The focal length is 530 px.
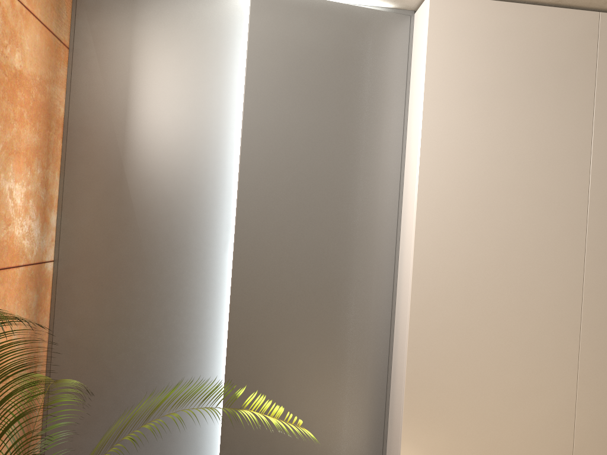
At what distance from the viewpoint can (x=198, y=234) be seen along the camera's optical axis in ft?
8.03

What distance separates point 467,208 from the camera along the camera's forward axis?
2338 millimetres

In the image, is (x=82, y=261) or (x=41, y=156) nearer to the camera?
(x=41, y=156)

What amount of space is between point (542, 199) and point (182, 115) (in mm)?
1690

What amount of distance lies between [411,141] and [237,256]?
96 cm

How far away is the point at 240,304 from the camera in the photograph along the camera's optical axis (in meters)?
2.34

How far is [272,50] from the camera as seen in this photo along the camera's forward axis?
93.2 inches

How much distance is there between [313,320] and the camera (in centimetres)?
243

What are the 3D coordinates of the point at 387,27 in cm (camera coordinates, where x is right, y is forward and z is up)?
(40, 251, 96)

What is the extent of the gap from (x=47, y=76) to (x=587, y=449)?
2.87 metres

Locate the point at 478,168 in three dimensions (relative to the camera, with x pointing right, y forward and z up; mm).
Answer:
(781, 2345, 263)

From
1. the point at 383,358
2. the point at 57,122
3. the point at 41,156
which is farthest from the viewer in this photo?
the point at 383,358

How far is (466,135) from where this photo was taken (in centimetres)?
234

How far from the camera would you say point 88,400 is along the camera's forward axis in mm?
2400

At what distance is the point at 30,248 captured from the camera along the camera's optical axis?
7.01 ft

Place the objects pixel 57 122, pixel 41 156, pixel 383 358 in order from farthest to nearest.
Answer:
pixel 383 358 > pixel 57 122 > pixel 41 156

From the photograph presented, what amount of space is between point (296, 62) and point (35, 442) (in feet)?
6.74

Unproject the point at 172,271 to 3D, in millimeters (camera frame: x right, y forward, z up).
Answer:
(-609, 2437, -202)

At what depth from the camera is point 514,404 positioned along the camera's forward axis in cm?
236

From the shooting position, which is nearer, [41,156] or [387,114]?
[41,156]

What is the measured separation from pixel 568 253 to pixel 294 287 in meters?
1.25

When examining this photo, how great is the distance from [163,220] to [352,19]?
4.22ft
